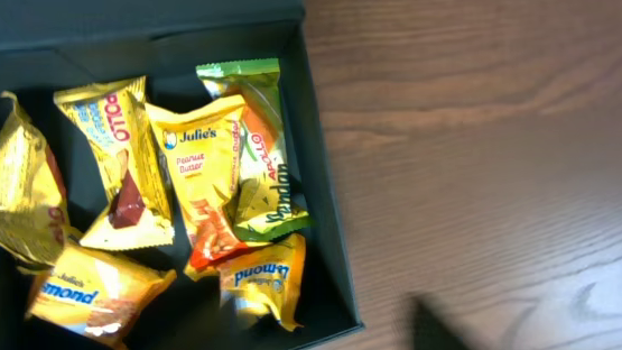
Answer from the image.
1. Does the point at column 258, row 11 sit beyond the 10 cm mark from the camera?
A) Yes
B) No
A) Yes
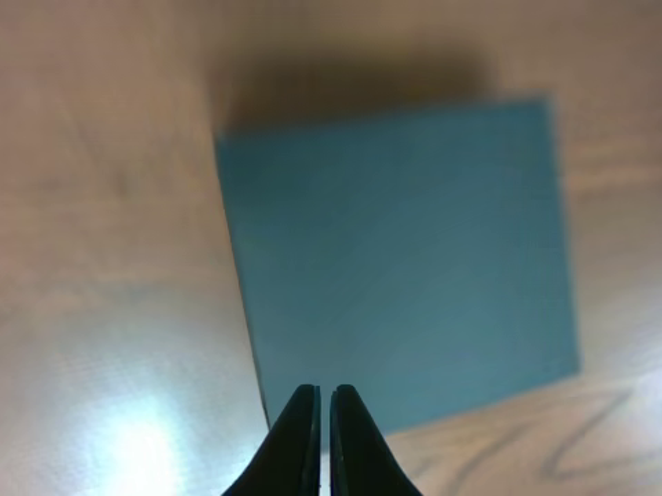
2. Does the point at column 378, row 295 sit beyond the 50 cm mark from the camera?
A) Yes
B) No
B) No
